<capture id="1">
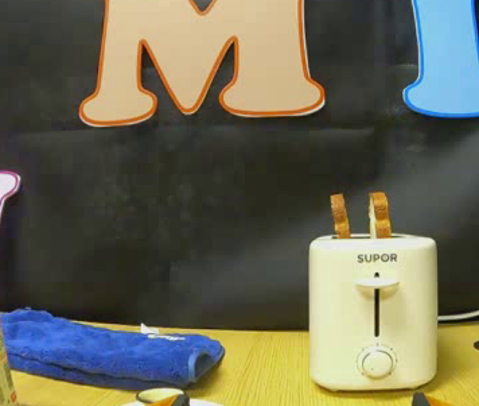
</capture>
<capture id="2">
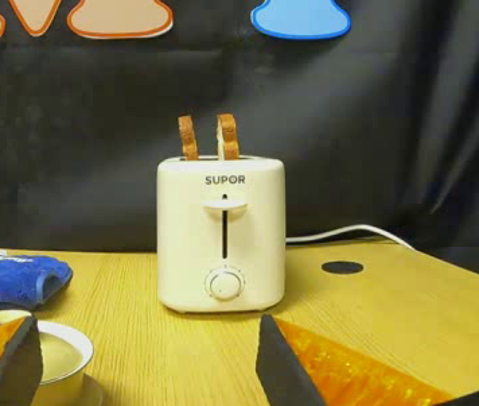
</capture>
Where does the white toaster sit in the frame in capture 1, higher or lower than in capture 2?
lower
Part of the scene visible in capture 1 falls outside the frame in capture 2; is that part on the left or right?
left
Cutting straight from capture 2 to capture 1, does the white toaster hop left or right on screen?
right
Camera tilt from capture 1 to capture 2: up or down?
down
